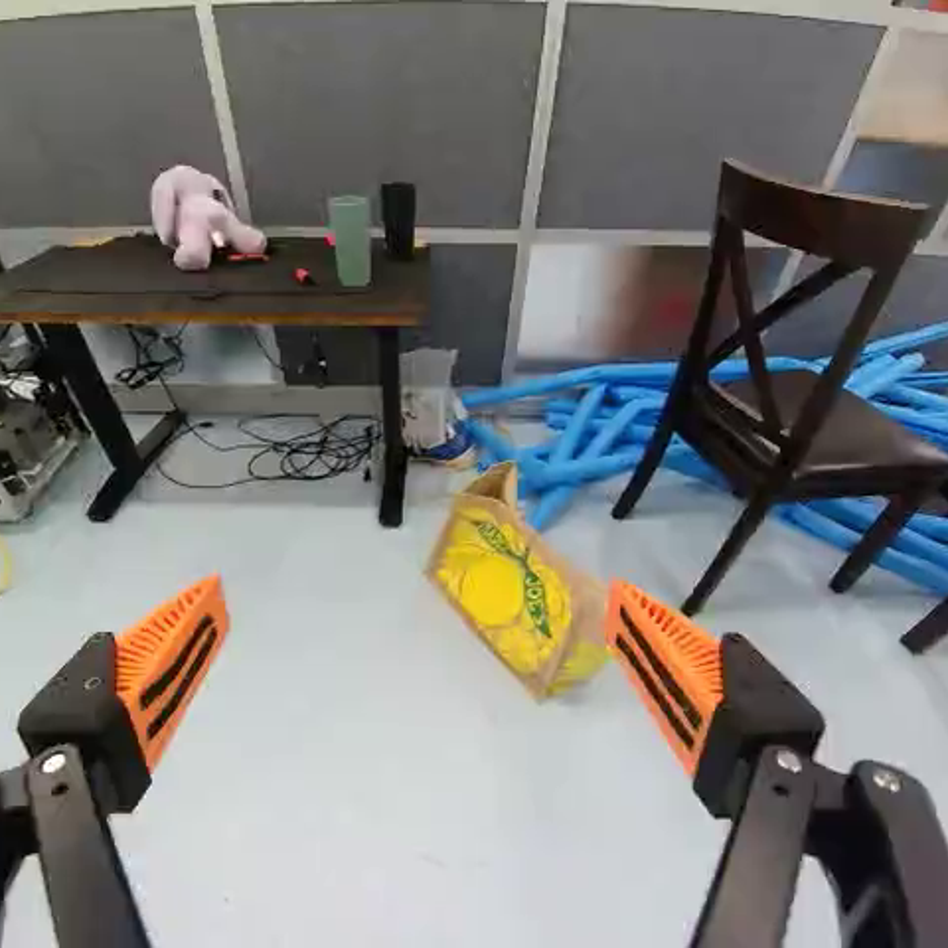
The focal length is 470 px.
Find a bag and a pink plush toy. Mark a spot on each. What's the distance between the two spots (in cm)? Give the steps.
Bag: at (532, 607), depth ≈ 98.4 cm
Pink plush toy: at (194, 218), depth ≈ 113.2 cm
Gap across the image ≈ 119.0 cm
Depth gap = 113.2 - 98.4 = 14.8 cm
Distance = √(gap across the image² + depth gap²) = √(119.0² + 14.8²) = 119.9 cm
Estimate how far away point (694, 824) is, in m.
0.825
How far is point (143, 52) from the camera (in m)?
1.116
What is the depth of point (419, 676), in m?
1.038
